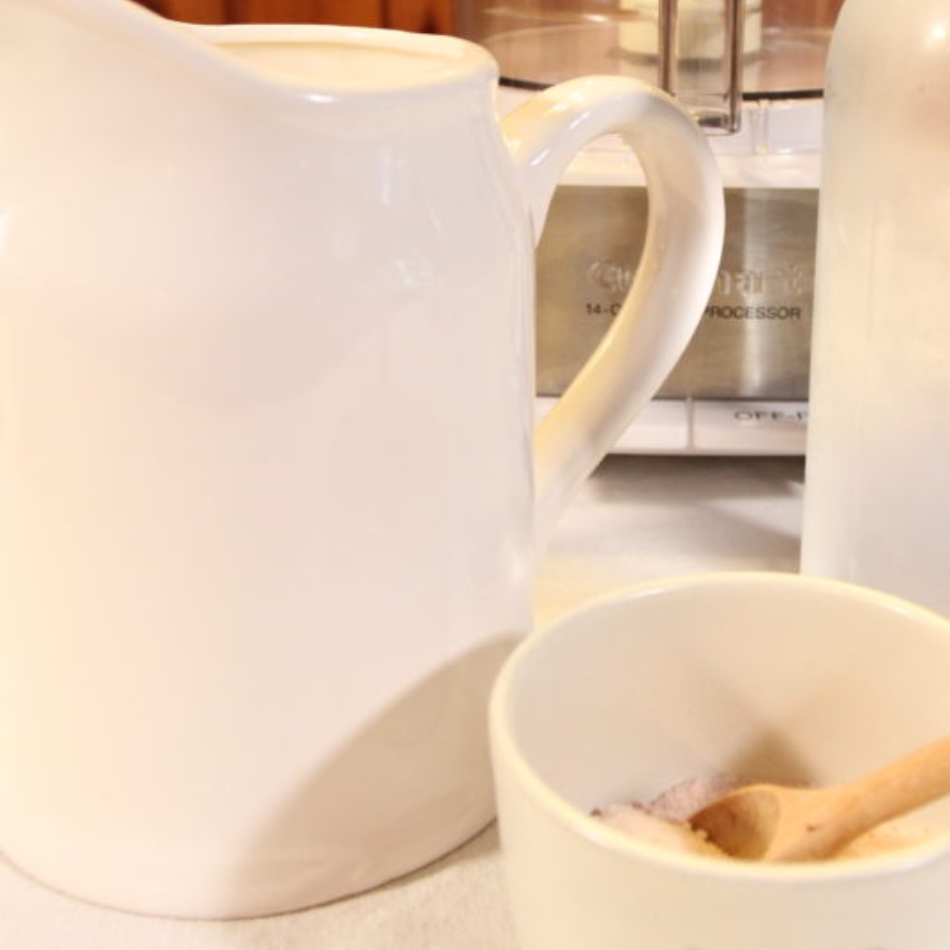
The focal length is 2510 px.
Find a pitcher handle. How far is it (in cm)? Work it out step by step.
Location: (655, 278)
Edges: (539, 550), (636, 83)
Span in the image = √((636 − 539)² + (550 − 83)²) = 477 px
True span ≈ 13.0 cm
Depth = focal length × true span / span in the image = 2510 × 13.0 / 477 = 68.4 cm
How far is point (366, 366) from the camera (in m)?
0.573
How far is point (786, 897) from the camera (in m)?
0.506
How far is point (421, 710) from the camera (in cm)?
60.2
